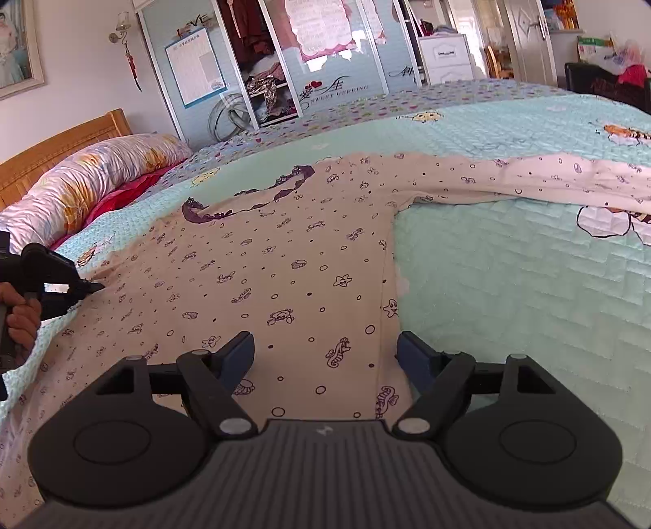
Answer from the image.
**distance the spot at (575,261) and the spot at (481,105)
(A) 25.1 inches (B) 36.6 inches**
A

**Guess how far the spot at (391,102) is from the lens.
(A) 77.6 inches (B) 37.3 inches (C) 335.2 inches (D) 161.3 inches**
B

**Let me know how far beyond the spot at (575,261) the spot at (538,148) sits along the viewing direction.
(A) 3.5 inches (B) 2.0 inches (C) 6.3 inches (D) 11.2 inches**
C

